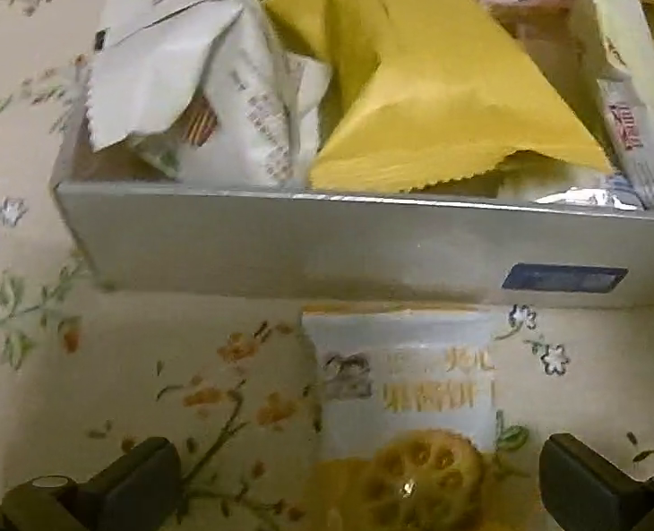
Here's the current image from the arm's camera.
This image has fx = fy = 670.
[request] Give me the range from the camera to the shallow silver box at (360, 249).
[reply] 16.0 centimetres
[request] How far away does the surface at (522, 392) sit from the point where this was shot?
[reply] 17.1 centimetres
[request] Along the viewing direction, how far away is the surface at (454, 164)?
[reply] 15.3 centimetres
